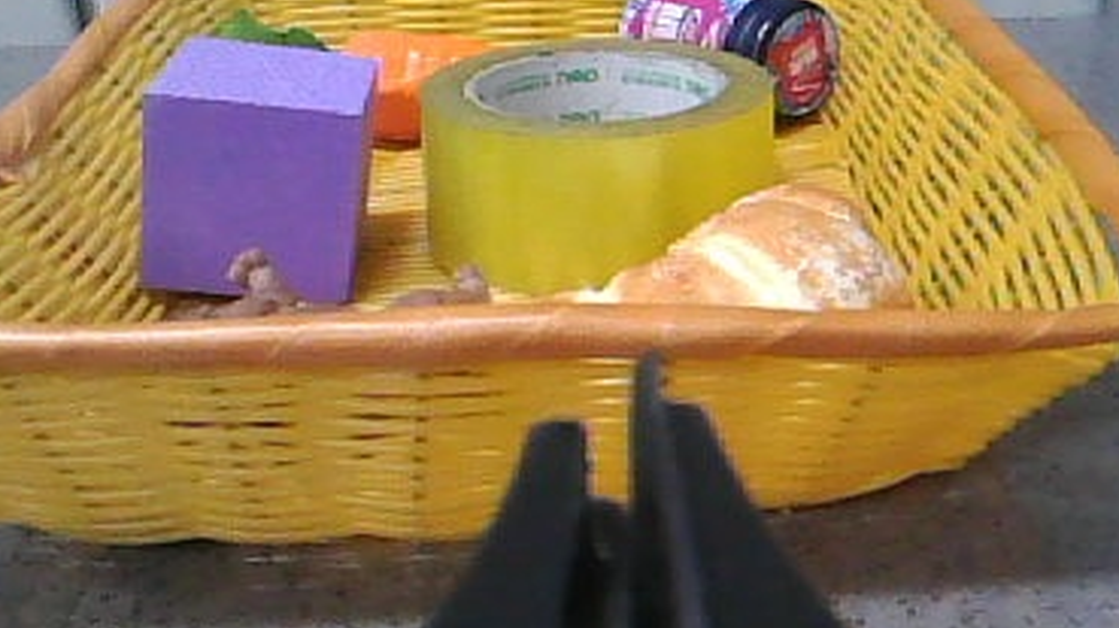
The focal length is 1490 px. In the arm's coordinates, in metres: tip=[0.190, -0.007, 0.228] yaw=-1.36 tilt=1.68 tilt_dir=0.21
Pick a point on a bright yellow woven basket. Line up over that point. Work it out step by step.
Bright yellow woven basket: pixel (453, 414)
Going straight down, the gripper lands: below the picture
Error right in the picture ~ -0.035 m
Error up in the picture ~ 0.152 m
Picture right, in the arm's axes = (cos(yaw), sin(yaw)) = (cos(-1.36), sin(-1.36)) = (0.209, -0.978)
Picture up, in the arm's axes = (-sin(yaw), cos(yaw)) = (0.978, 0.209)
Move = error right * picture right + error up * picture up = -0.035 * (0.209, -0.978) + 0.152 * (0.978, 0.209) = (0.141, 0.066) m
New position = tip + move = (0.190, -0.007) + (0.141, 0.066) = (0.331, 0.059) m
Distance to move = sqrt(0.141**2 + 0.066**2) = 0.156 m
Lined up already (within 0.02 m)? 0.156 >= 0.02, so no
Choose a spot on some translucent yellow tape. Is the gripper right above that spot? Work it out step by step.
Translucent yellow tape: pixel (604, 165)
Going straight down, the gripper lands: below the picture
Error right in the picture ~ -0.007 m
Error up in the picture ~ 0.292 m
Picture right, in the arm's axes = (cos(yaw), sin(yaw)) = (cos(-1.36), sin(-1.36)) = (0.209, -0.978)
Picture up, in the arm's axes = (-sin(yaw), cos(yaw)) = (0.978, 0.209)
Move = error right * picture right + error up * picture up = -0.007 * (0.209, -0.978) + 0.292 * (0.978, 0.209) = (0.284, 0.068) m
New position = tip + move = (0.190, -0.007) + (0.284, 0.068) = (0.474, 0.061) m
Distance to move = sqrt(0.284**2 + 0.068**2) = 0.292 m
Lined up (within 0.02 m)? 0.292 >= 0.02, so no
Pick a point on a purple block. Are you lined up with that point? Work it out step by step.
Purple block: pixel (262, 171)
Going straight down, the gripper lands: below the picture
Error right in the picture ~ -0.103 m
Error up in the picture ~ 0.295 m
Picture right, in the arm's axes = (cos(yaw), sin(yaw)) = (cos(-1.36), sin(-1.36)) = (0.209, -0.978)
Picture up, in the arm's axes = (-sin(yaw), cos(yaw)) = (0.978, 0.209)
Move = error right * picture right + error up * picture up = -0.103 * (0.209, -0.978) + 0.295 * (0.978, 0.209) = (0.267, 0.162) m
New position = tip + move = (0.190, -0.007) + (0.267, 0.162) = (0.457, 0.155) m
Distance to move = sqrt(0.267**2 + 0.162**2) = 0.312 m
Lined up (within 0.02 m)? 0.312 >= 0.02, so no
